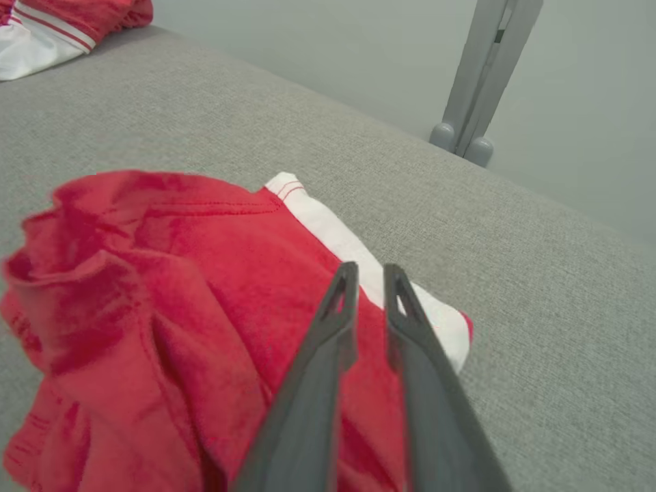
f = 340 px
range the surface at [453, 208] to the surface at [548, 107]	14.0 inches.
the surface at [426, 199]/the surface at [577, 367] farther from lens	The surface at [426, 199].
depth separation the surface at [453, 208] to the surface at [87, 120]	1.5 inches.
the surface at [647, 281] z distance from camera	8.3 inches.
